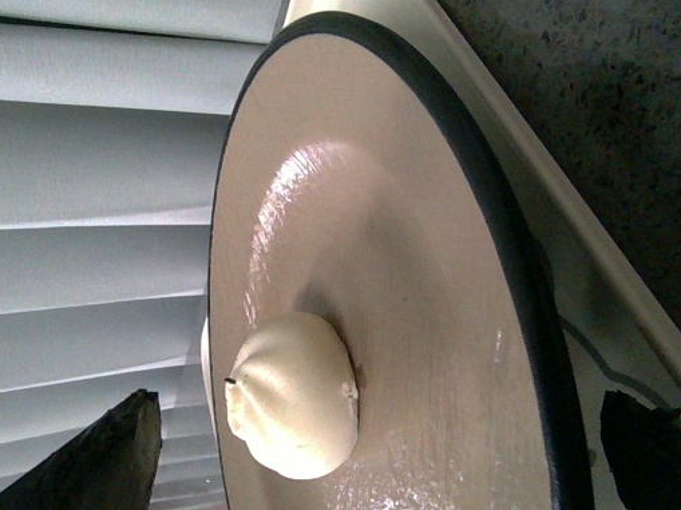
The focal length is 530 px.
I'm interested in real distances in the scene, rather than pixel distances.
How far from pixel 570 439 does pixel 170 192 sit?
1.235ft

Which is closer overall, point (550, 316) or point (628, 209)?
point (550, 316)

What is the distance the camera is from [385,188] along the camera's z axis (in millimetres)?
148

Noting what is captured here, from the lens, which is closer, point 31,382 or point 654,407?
point 654,407

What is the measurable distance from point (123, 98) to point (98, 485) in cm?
30.1

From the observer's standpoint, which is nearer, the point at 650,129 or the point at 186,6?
the point at 650,129

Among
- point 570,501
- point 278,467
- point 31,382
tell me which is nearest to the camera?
point 570,501

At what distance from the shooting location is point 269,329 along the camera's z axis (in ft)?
0.598

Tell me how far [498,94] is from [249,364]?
0.110m

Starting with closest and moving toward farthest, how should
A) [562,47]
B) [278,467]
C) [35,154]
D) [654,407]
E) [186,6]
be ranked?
[654,407] < [562,47] < [278,467] < [186,6] < [35,154]

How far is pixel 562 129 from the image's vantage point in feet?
0.424

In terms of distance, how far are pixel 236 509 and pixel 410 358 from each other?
151 millimetres

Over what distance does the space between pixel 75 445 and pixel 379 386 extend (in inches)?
4.01

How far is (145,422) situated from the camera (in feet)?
0.291

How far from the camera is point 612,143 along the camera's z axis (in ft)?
0.388

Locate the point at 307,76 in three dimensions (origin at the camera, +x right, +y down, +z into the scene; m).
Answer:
(-0.009, -0.049, 0.149)

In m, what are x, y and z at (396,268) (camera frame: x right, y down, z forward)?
(0.016, 0.004, 0.151)

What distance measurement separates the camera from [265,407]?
164 millimetres

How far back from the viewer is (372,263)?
16.3 cm

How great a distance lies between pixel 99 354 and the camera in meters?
0.588

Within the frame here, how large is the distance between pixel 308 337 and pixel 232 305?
0.288 ft

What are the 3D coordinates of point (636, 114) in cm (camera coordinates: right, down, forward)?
(6.1, -2.9, 11.3)

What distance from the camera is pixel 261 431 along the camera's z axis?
16.4 centimetres
